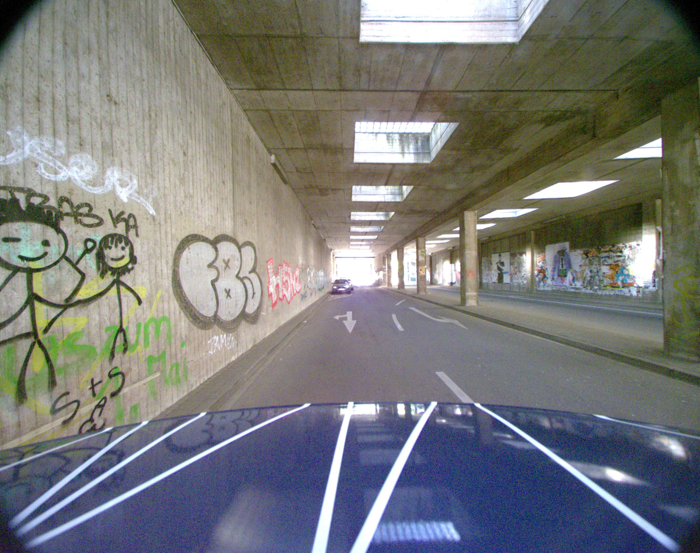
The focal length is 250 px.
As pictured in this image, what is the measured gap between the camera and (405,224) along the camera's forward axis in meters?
15.4

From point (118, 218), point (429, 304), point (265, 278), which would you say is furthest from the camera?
point (429, 304)

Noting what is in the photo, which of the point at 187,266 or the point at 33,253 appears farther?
the point at 187,266

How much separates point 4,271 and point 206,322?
2.22 m

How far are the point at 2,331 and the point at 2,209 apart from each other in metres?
0.75

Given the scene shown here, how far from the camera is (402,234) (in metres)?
19.3

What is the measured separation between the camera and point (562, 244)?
602 inches

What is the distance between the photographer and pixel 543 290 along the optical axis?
16939 mm

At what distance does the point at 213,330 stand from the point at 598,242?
18172mm

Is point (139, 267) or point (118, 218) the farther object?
point (139, 267)

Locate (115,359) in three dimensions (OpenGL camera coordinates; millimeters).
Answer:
(-2154, -730, -2249)

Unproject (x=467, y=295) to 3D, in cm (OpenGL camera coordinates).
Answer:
(496, -70, -1052)

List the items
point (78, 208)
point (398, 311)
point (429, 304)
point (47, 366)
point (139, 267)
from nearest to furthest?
point (47, 366) < point (78, 208) < point (139, 267) < point (398, 311) < point (429, 304)

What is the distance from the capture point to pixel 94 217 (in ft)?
6.84

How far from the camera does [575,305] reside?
12.2 metres

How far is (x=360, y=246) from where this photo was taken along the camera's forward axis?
2716 centimetres

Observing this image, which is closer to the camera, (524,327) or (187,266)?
(187,266)

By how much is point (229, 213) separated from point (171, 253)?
1.71 meters

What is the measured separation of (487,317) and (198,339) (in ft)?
27.6

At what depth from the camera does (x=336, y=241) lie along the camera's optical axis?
910 inches

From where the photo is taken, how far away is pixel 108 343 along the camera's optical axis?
7.14 ft

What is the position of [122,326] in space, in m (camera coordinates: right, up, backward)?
(-2.15, -0.44, -2.30)

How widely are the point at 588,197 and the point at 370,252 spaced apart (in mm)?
24787
